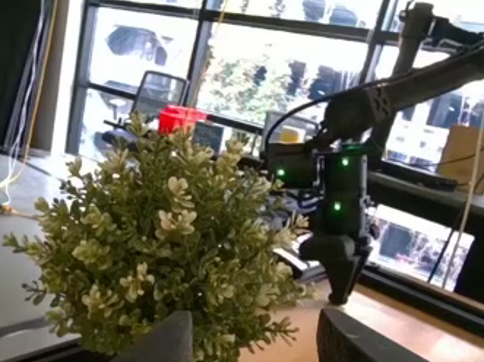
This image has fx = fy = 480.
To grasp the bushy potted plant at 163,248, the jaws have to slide left.
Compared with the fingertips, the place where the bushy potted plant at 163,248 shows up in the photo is higher.
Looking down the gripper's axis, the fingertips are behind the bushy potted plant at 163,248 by 15.5cm.
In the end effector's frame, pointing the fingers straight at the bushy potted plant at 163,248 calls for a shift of 3.7cm left and 3.4cm down.
